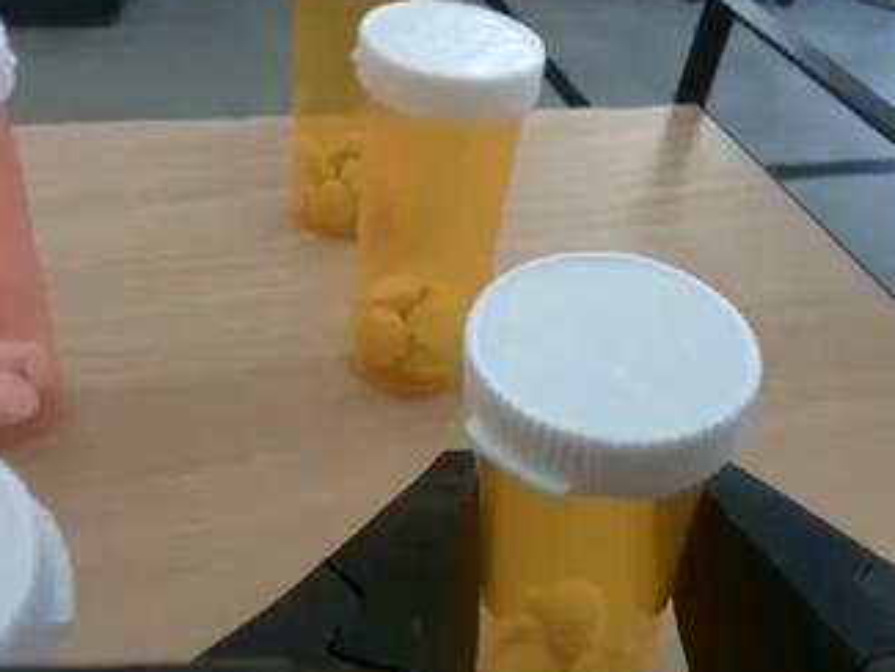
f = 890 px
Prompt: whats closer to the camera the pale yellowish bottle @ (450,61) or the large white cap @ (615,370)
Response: large white cap

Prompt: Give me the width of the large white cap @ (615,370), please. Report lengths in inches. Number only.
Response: 1.0

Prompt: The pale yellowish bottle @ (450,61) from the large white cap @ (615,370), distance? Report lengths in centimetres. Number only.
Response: 6.0

